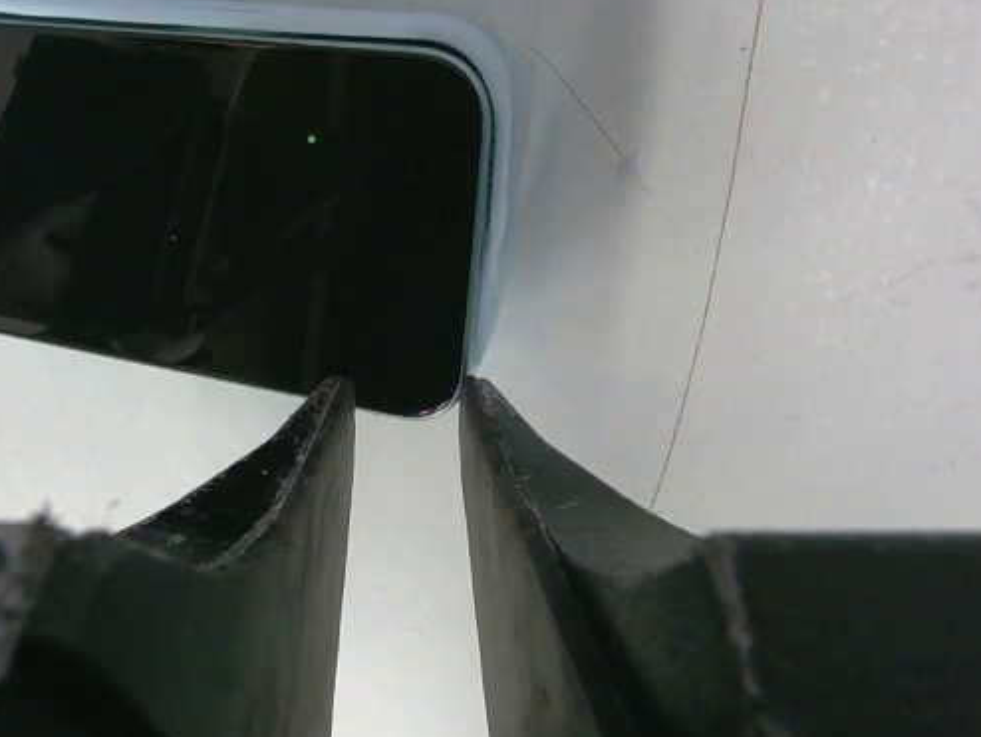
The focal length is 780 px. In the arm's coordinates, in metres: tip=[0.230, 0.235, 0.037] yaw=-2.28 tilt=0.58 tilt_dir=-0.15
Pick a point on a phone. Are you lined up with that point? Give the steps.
Phone: at (229, 191)
Going straight down, the gripper lands at: (419, 353)
Offset right in the image ≈ -0.039 m
Offset up in the image ≈ 0.032 m
Image right, in the arm's axes = (cos(yaw), sin(yaw)) = (cos(-2.28), sin(-2.28)) = (-0.651, -0.759)
Image up, in the arm's axes = (-sin(yaw), cos(yaw)) = (0.759, -0.651)
Move = offset right × image right + offset up × image up = -0.039 × (-0.651, -0.759) + 0.032 × (0.759, -0.651) = (0.050, 0.009) m
Goal = tip + move = (0.230, 0.235) + (0.050, 0.009) = (0.280, 0.244) m
Distance to move = √(0.050² + 0.009²) = 0.051 m
Lined up (within 0.02 m)? 0.051 ≥ 0.02, so no
